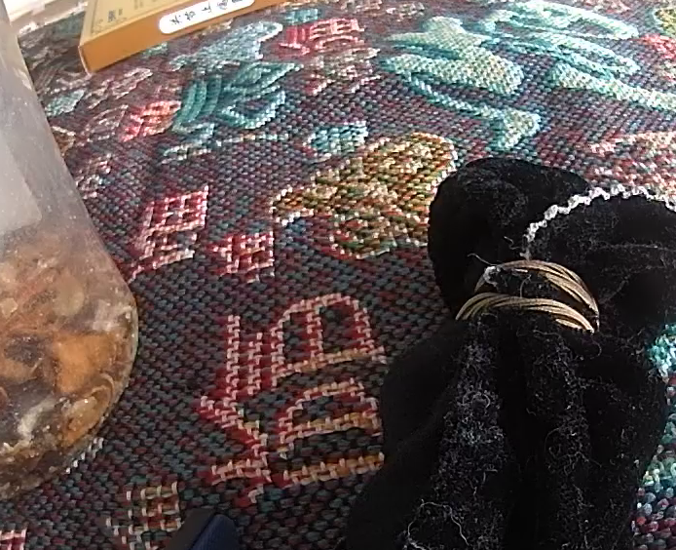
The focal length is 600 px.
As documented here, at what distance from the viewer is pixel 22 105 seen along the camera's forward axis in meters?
0.108

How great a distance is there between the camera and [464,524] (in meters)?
0.069

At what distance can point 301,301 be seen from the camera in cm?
15.4

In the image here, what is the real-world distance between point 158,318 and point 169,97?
0.134 metres

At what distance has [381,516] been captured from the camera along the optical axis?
0.253ft

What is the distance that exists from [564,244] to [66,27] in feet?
1.377

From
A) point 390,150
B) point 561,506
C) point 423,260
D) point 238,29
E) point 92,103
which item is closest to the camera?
point 561,506

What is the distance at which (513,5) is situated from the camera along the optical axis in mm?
272

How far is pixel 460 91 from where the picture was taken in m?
0.216

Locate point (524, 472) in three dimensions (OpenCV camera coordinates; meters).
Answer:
(0.025, 0.027, 0.076)

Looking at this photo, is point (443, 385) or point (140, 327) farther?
point (140, 327)

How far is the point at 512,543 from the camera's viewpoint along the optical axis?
0.072m

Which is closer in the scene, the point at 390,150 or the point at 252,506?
the point at 252,506

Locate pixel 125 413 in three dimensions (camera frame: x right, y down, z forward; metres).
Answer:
(-0.054, 0.032, 0.141)

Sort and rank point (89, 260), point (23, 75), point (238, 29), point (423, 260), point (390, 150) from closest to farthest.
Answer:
point (23, 75) → point (89, 260) → point (423, 260) → point (390, 150) → point (238, 29)

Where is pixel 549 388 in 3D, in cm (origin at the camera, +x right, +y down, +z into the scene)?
(3.1, 1.6, 8.2)

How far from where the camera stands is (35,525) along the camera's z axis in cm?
12.3

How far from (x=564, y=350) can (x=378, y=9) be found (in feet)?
0.824

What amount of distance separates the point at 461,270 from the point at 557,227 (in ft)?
0.081

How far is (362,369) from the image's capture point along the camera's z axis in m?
0.136

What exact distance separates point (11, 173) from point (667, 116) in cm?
20.3

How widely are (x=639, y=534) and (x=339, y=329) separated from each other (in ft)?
0.272

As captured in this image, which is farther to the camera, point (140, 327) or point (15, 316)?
point (140, 327)
